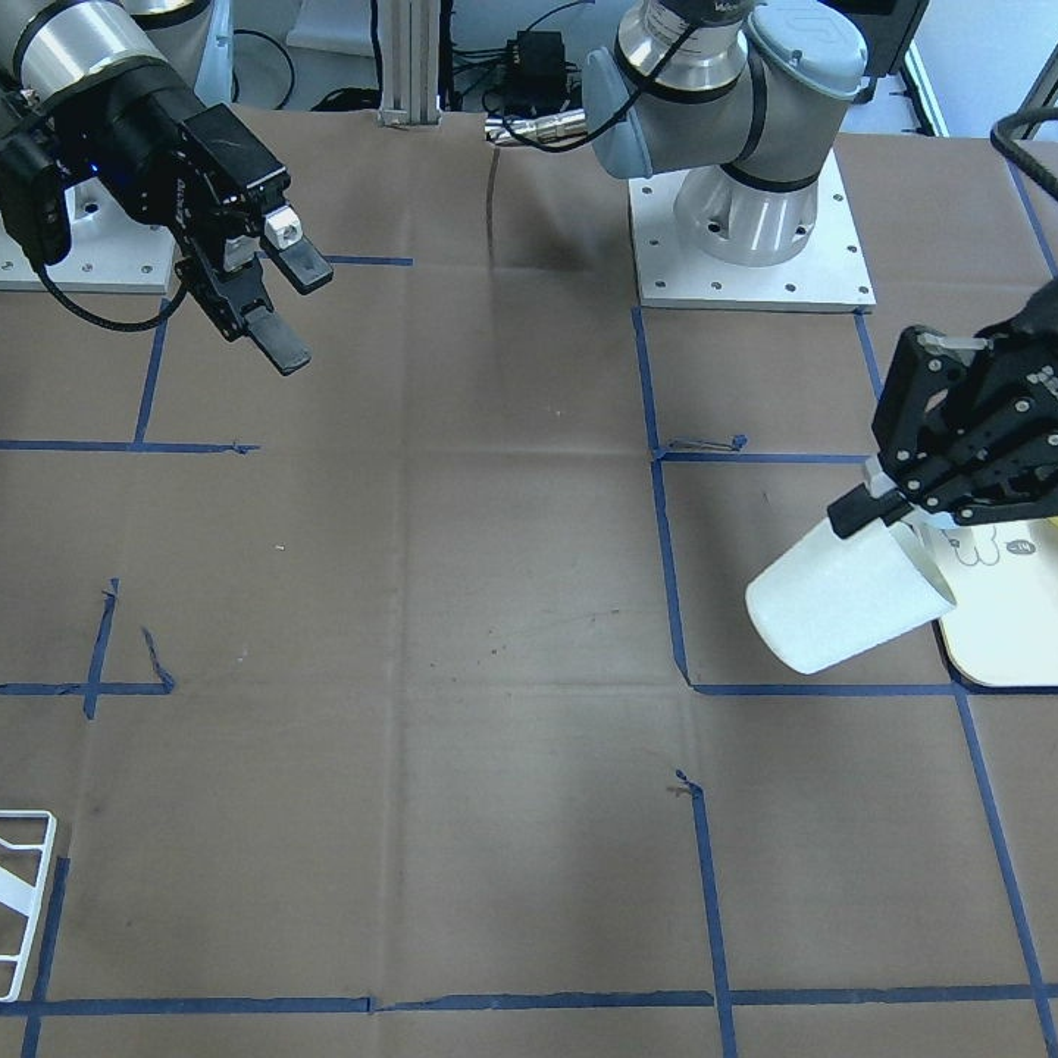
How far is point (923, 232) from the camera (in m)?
1.15
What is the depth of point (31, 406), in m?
0.98
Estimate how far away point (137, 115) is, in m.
0.56
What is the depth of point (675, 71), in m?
0.88
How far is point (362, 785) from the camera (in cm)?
81.0
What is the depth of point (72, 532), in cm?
91.0
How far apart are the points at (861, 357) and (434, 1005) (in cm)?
74.7
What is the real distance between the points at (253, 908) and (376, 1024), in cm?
12.4
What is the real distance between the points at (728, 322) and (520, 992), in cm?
69.0
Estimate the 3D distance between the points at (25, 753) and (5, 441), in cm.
30.7
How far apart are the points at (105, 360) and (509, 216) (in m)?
0.45
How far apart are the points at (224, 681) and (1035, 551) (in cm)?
74.0
